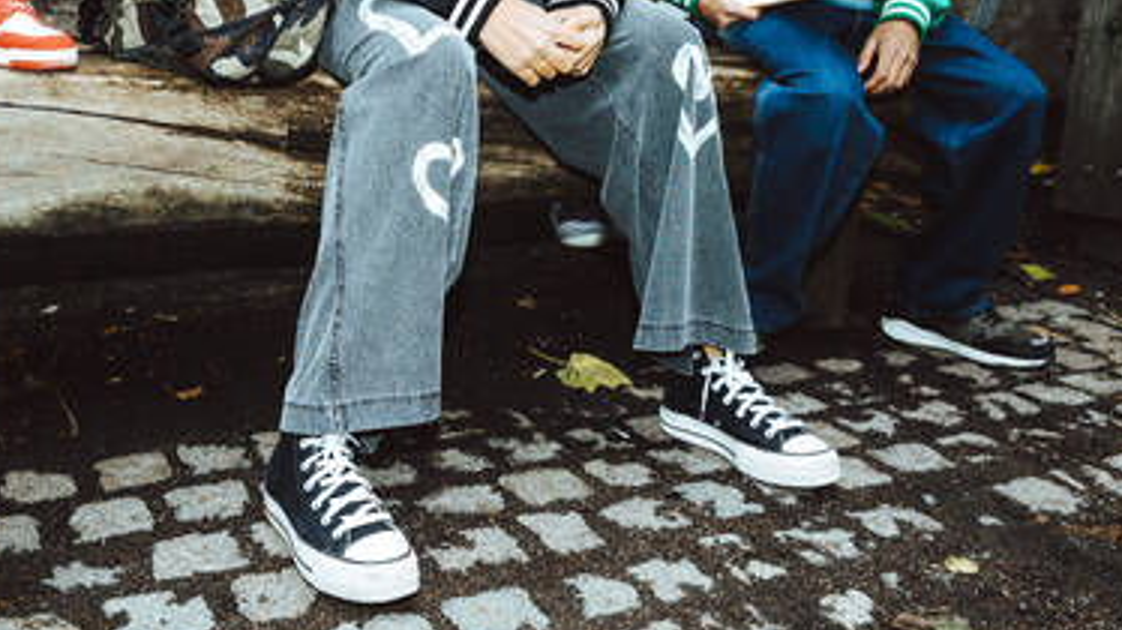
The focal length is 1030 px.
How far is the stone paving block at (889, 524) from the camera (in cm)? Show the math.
Opposite edges: (848, 514), (942, 527)
Actual span: about 16.7 cm
Span in the image = sqrt((942 - 848)^2 + (527 - 514)^2) = 95 px
Distance from the camera = focal length * actual span / span in the image = 1030 * 16.7 / 95 = 181.1 cm
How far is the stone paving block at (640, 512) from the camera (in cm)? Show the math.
Opposite edges: (600, 513), (691, 518)
Actual span: about 15.7 cm
Span in the image = sqrt((691 - 600)^2 + (518 - 513)^2) = 91 px
Distance from the camera = focal length * actual span / span in the image = 1030 * 15.7 / 91 = 177.7 cm
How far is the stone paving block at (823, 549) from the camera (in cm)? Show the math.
Opposite edges: (774, 536), (855, 536)
Actual span: about 13.4 cm
Span in the image = 855 - 774 = 81 px
Distance from the camera = focal length * actual span / span in the image = 1030 * 13.4 / 81 = 170.4 cm
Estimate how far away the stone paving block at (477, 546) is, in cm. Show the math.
Opposite edges: (427, 556), (518, 541)
Actual span: about 14.7 cm
Span in the image = sqrt((518 - 427)^2 + (556 - 541)^2) = 92 px
Distance from the camera = focal length * actual span / span in the image = 1030 * 14.7 / 92 = 164.6 cm
